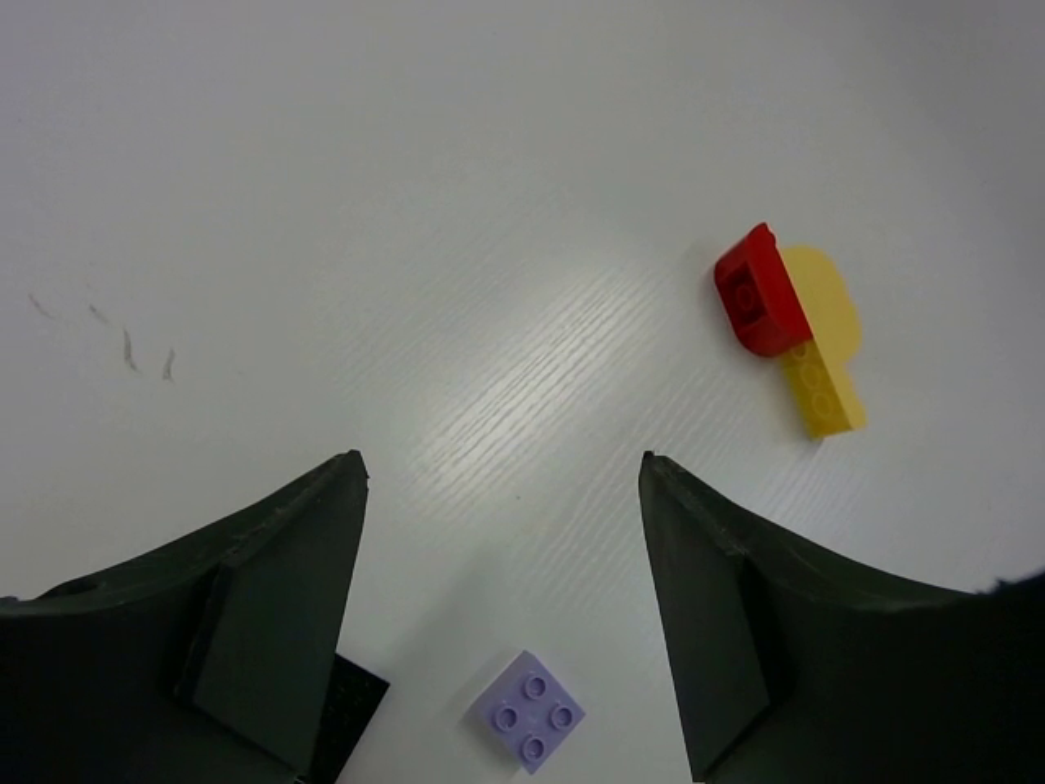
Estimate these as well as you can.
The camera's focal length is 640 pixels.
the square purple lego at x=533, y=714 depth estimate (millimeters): 251
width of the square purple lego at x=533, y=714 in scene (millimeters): 36
